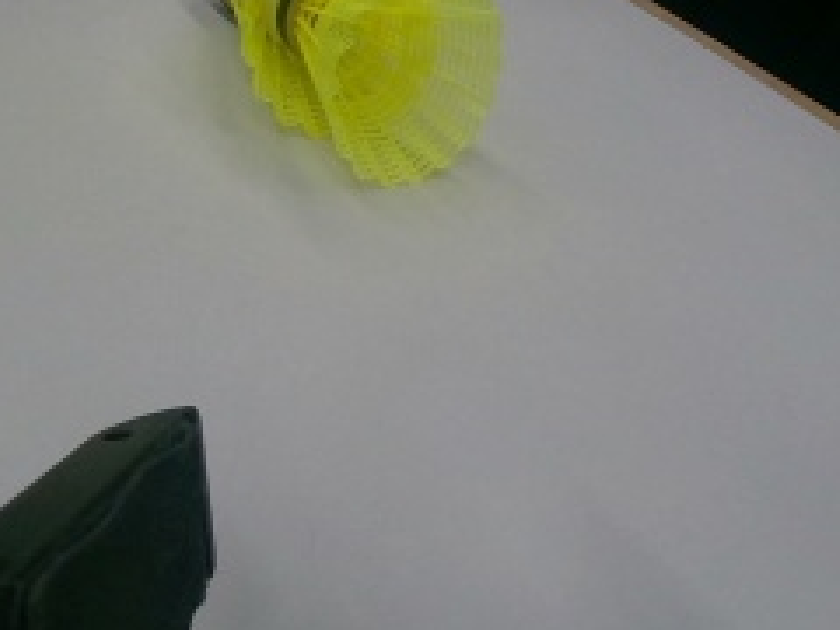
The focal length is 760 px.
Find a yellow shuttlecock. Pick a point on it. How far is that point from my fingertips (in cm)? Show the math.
Where the fingertips would meet: at (534, 436), depth ≈ 11.2 cm
Yellow shuttlecock: at (369, 43), depth ≈ 24.2 cm
Ahead = object depth − fingertip depth = 24.2 − 11.2 = 13.0 cm
Right of the fingertips ≈ -4.2 cm
Down from the fingertips ≈ -11.8 cm
Distance = √(ahead² + right² + down²) = √(13.0² + (-4.2)² + (-11.8)²) = 18.1 cm
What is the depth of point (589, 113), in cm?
32.7
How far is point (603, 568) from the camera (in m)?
0.162
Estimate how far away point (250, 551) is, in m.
0.141
